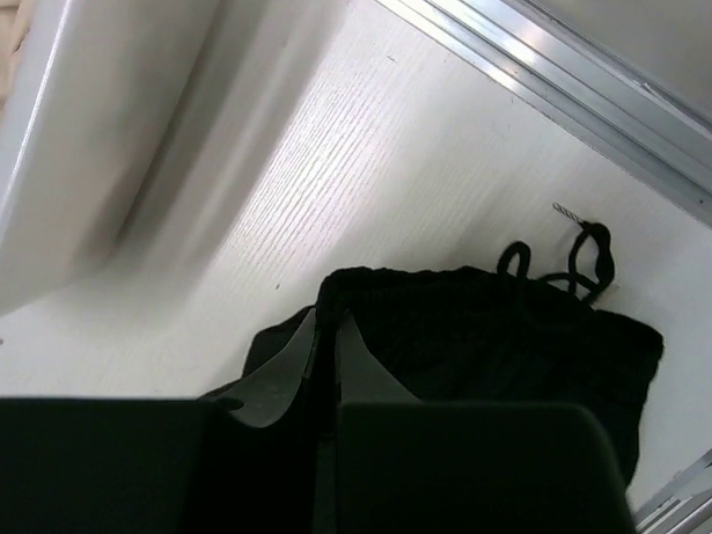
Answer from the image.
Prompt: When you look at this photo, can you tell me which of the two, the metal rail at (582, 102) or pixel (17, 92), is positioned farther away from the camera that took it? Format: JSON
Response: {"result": "metal rail at (582, 102)"}

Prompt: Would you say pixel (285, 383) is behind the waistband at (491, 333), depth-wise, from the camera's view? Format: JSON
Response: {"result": false}

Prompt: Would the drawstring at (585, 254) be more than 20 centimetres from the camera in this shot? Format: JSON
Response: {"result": true}

